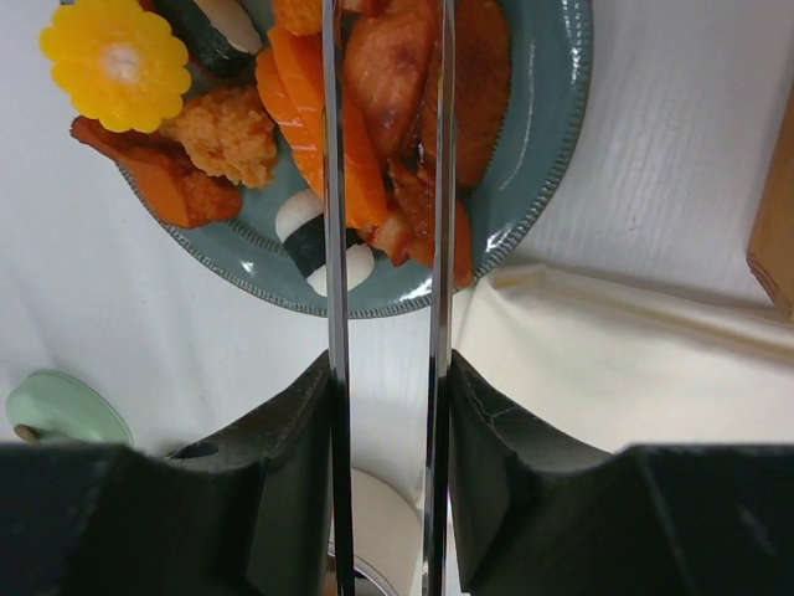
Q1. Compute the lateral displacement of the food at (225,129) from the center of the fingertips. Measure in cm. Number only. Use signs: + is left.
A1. 6.5

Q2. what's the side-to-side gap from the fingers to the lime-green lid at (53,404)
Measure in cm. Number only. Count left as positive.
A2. 27.0

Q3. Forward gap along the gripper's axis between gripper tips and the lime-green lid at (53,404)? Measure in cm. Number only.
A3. 9.5

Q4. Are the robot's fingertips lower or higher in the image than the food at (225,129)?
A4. lower

